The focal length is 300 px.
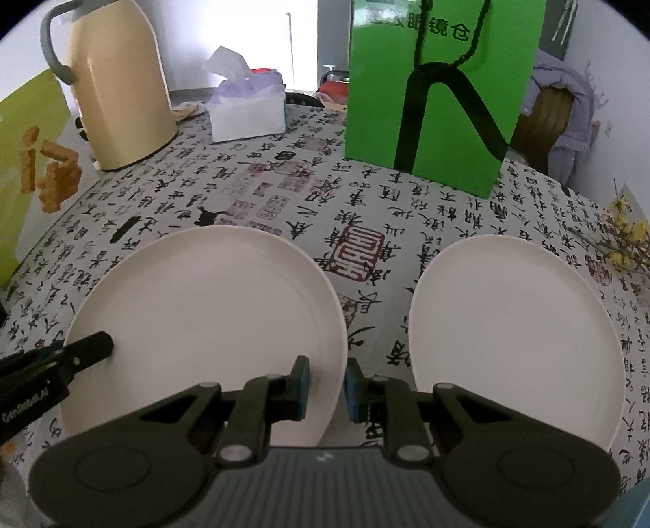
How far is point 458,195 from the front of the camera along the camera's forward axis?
0.979ft

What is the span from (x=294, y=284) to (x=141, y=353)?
116 millimetres

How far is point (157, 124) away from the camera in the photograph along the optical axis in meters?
0.341

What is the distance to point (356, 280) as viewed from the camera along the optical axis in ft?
0.763

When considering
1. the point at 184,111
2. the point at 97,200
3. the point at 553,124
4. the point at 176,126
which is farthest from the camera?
the point at 553,124

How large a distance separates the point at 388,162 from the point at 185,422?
331 mm

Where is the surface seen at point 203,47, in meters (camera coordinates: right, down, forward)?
(-1.241, -2.494, 2.103)

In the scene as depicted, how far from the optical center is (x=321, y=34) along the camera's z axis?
1869 mm

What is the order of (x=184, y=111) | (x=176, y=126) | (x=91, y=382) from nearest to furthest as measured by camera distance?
(x=91, y=382) < (x=176, y=126) < (x=184, y=111)

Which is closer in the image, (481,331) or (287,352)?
(287,352)

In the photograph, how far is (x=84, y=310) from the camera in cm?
16.1

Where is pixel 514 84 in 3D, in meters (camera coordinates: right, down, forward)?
(0.176, -0.196, 0.189)

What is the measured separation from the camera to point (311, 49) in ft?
6.389

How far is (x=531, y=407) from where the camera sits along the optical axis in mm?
171

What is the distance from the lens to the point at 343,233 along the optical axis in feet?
0.856

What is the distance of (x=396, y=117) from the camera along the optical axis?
27.3 cm

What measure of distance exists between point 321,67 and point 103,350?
2.863 meters

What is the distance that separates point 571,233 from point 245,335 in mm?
384

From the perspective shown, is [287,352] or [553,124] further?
[553,124]

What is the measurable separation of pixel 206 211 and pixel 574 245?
0.419m

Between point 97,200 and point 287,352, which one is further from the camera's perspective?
point 97,200

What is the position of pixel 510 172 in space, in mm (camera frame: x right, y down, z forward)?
(260, -172, 344)

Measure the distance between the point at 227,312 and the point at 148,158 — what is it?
335 mm
